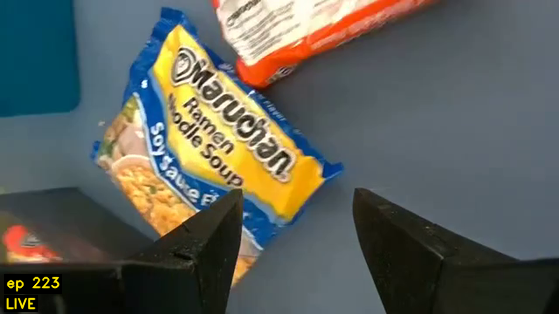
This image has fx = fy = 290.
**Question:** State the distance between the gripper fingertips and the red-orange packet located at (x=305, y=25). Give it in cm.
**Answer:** 7.6

